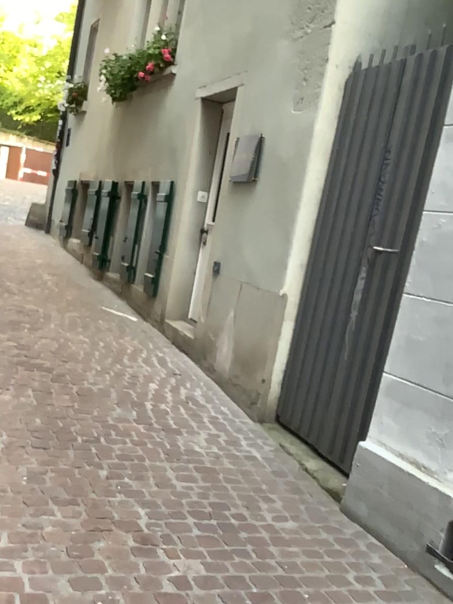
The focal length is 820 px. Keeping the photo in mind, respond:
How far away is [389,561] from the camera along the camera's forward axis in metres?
3.14

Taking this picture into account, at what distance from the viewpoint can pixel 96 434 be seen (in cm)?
400

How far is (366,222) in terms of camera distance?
4.16 m

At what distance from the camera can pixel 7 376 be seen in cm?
462

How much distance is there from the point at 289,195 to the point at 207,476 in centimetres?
185

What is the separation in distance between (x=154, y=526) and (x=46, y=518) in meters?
0.40

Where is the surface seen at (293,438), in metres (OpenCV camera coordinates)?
(0.37, 0.76, 4.55)

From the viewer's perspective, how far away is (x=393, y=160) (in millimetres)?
4039

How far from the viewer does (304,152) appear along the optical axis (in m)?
4.68

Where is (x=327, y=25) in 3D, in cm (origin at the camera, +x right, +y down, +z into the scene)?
(57, -156, 471)

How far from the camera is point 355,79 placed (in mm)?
4506

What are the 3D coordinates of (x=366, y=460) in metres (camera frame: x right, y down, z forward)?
(0.60, 0.69, 3.54)

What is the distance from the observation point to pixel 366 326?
397cm

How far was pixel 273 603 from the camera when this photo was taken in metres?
2.64
